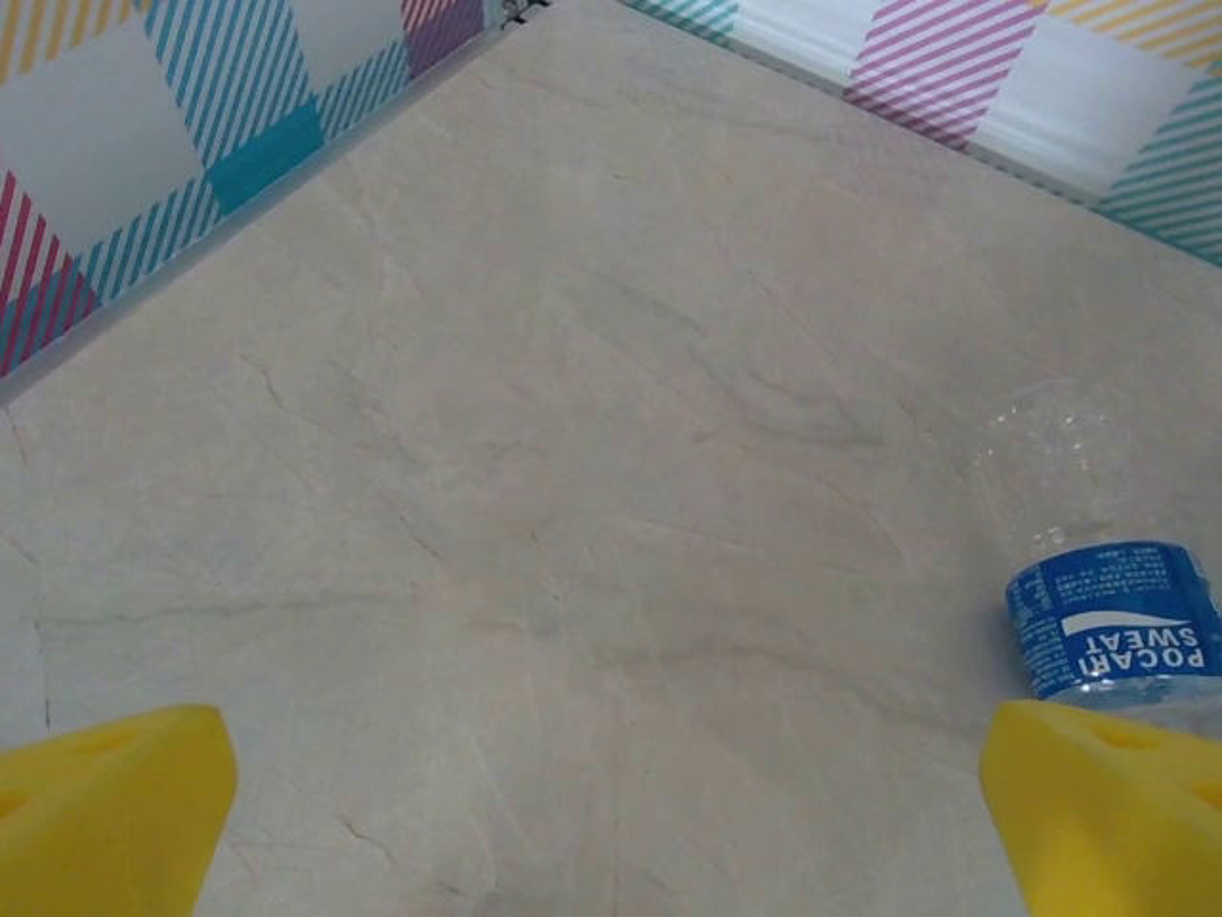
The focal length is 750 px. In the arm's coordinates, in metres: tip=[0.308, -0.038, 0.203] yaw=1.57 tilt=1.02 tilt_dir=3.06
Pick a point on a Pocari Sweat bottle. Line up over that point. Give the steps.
Pocari Sweat bottle: at (1114, 621)
Spot straight below the gripper: (532, 862)
Offset right in the image ≈ 0.188 m
Offset up in the image ≈ 0.067 m
Image right, in the arm's axes = (cos(yaw), sin(yaw)) = (cos(1.57), sin(1.57)) = (0.001, 1.000)
Image up, in the arm's axes = (-sin(yaw), cos(yaw)) = (-1.000, 0.001)
Move = offset right × image right + offset up × image up = 0.188 × (0.001, 1.000) + 0.067 × (-1.000, 0.001) = (-0.067, 0.188) m
Goal = tip + move = (0.308, -0.038) + (-0.067, 0.188) = (0.241, 0.150) m
Distance to move = √((-0.067)² + 0.188²) = 0.200 m
Lined up before moving (within 0.02 m)? 0.200 ≥ 0.02, so no
